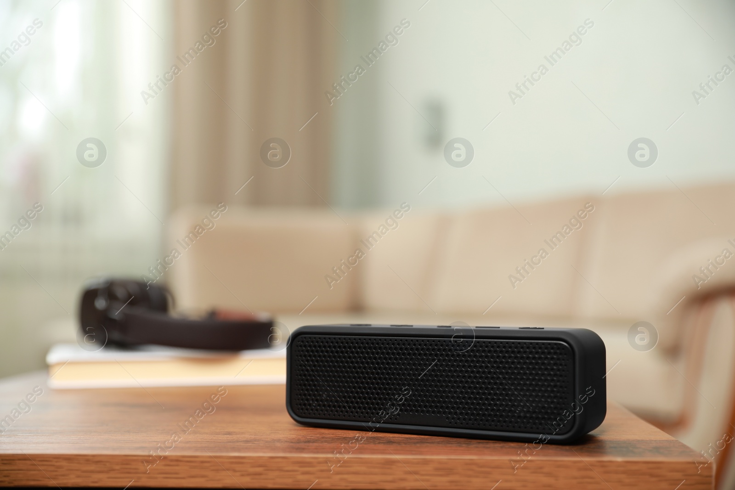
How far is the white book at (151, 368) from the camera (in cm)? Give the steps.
Edge pixels: (47, 365), (285, 365)
Real size across the view ~ 15.4 cm
Size in pixels = 285 - 47 = 238 px
Focal length ~ 2140 px
Depth = focal length * real size / size in pixels = 2140 * 15.4 / 238 = 138.5 cm
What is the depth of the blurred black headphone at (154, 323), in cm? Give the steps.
Edge pixels: (79, 311), (272, 318)
Real size across the view ~ 12.7 cm
Size in pixels = sqrt((272 - 79)**2 + (318 - 311)**2) = 193 px
Depth = focal length * real size / size in pixels = 2140 * 12.7 / 193 = 140.8 cm
